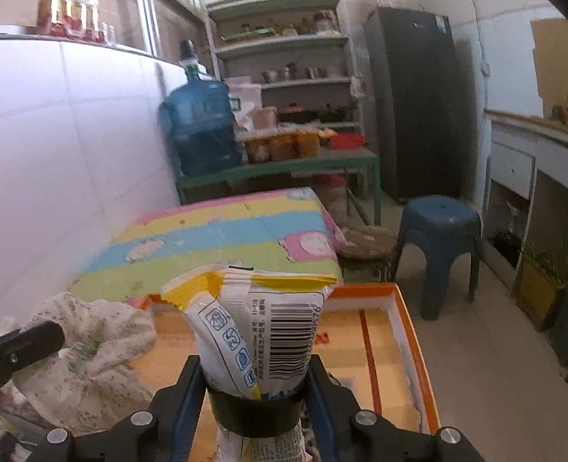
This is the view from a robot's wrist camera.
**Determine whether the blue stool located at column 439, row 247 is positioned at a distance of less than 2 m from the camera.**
yes

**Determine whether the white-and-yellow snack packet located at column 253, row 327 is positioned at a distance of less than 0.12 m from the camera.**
yes

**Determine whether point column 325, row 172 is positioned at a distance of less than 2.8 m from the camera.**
yes

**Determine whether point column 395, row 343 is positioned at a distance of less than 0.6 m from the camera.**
yes

